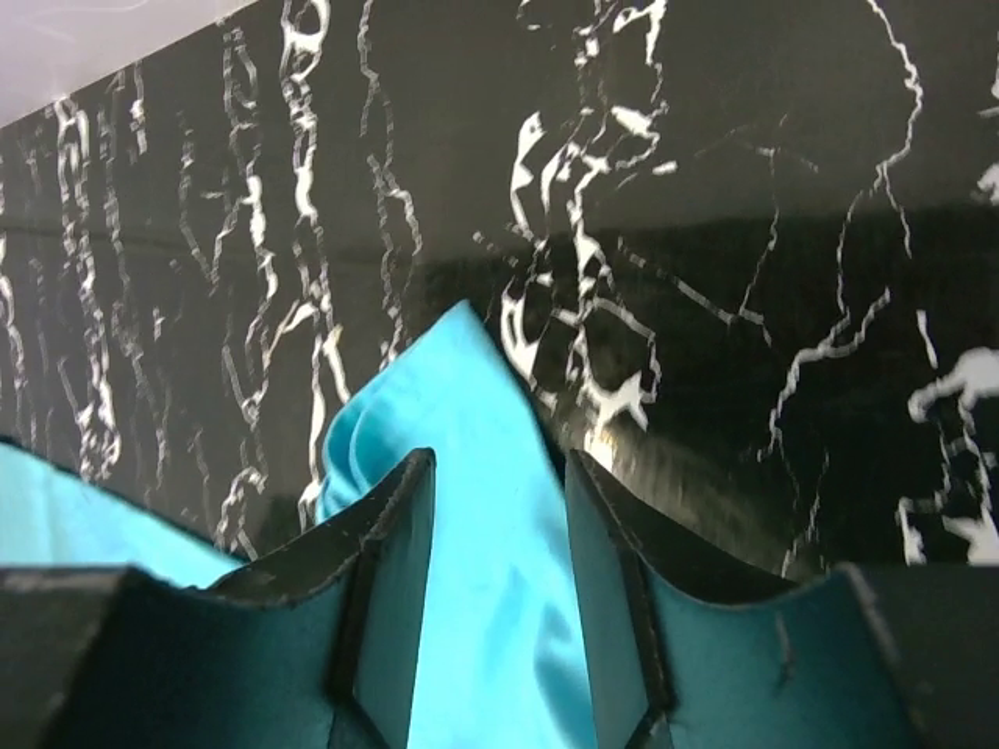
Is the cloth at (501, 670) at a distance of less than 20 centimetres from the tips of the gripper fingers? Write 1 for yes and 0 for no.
1
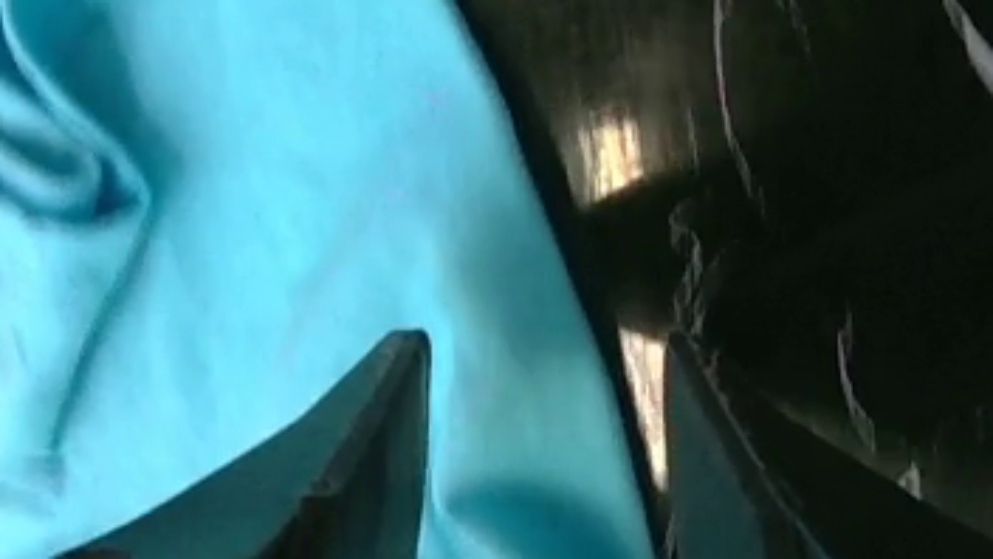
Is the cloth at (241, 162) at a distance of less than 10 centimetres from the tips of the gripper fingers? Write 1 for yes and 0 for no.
1
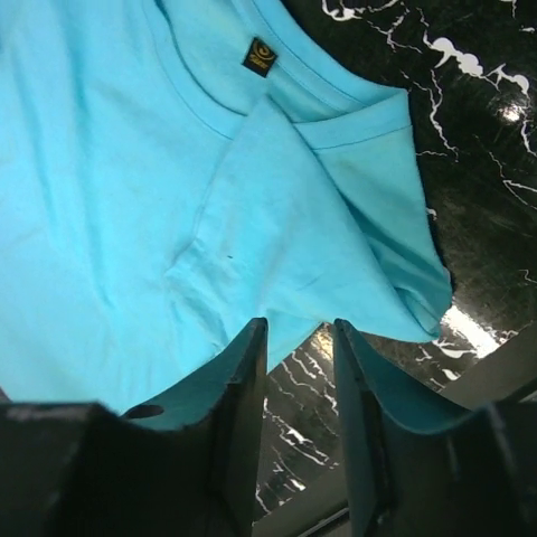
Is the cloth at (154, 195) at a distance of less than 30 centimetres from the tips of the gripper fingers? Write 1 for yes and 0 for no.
1
